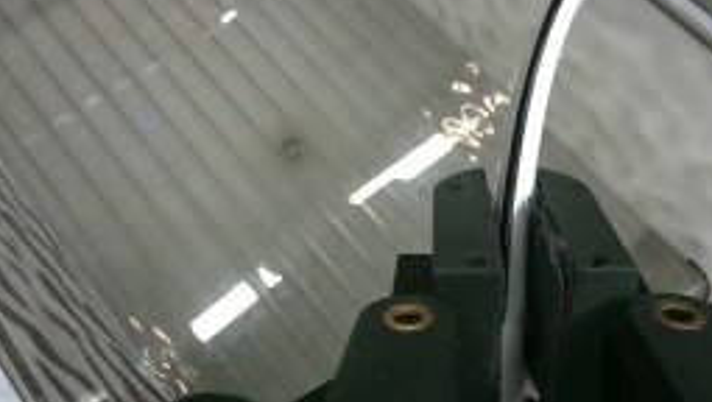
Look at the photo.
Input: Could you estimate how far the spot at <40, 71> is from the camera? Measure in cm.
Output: The spot at <40, 71> appears at a camera distance of 23 centimeters.
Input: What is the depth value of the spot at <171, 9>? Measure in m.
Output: The depth of the spot at <171, 9> is 0.24 meters.
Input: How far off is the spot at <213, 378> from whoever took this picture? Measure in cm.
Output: The spot at <213, 378> lies at roughly 18 centimeters from the camera.
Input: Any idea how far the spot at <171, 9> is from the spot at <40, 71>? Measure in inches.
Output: The Euclidean distance from the spot at <171, 9> to the spot at <40, 71> measures 2 inches.
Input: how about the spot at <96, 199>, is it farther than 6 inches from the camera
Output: yes
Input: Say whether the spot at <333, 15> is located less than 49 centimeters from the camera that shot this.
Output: yes
